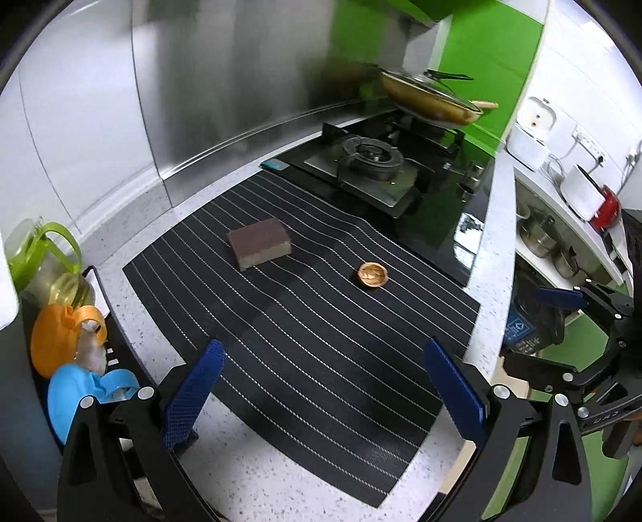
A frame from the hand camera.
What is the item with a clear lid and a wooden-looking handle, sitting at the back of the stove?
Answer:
A frying pan
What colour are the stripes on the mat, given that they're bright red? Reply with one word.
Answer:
White
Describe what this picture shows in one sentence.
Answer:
A robot's grippers with blue pads reach over a kitchen counter where a brown block and a small round wooden-looking item lie on a dark striped mat, with a gas stove behind and colourful mugs to the left.
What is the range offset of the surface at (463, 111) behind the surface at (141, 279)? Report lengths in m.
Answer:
0.19 m.
